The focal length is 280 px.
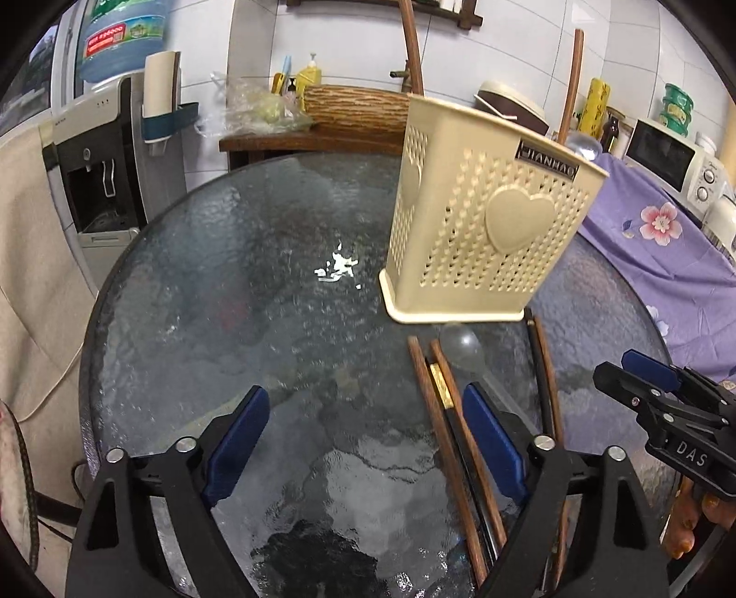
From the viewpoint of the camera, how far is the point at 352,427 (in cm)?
15.5

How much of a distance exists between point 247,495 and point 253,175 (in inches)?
17.36

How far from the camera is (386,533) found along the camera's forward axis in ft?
0.369

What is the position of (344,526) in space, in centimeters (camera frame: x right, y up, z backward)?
(-1.2, -11.1, -11.3)

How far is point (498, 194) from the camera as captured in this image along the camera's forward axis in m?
0.139

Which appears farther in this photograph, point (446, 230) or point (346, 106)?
point (346, 106)

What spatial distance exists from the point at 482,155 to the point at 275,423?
0.615 ft

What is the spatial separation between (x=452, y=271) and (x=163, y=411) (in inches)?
8.43

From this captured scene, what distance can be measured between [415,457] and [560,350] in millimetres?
178

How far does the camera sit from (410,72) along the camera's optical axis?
0.749 m

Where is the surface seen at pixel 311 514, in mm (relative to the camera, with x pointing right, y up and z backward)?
(-29, -106, -116)

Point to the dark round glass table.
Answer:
[230, 285]

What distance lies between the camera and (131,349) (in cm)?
15.9

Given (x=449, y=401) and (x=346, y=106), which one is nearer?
(x=449, y=401)

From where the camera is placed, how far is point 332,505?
0.121 metres

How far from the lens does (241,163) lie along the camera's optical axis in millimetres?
710

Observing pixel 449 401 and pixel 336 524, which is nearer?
pixel 336 524

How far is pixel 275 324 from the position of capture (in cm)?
20.0
